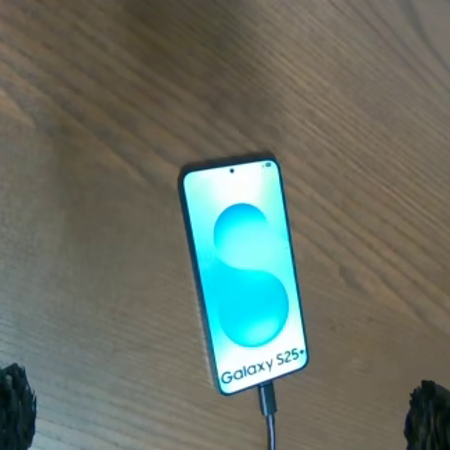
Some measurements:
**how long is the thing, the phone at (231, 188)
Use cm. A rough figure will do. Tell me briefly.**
In real life, the phone at (231, 188) is about 16 centimeters long.

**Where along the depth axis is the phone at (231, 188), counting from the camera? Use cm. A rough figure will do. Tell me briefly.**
The estimated depth of the phone at (231, 188) from the camera is 31 centimeters.

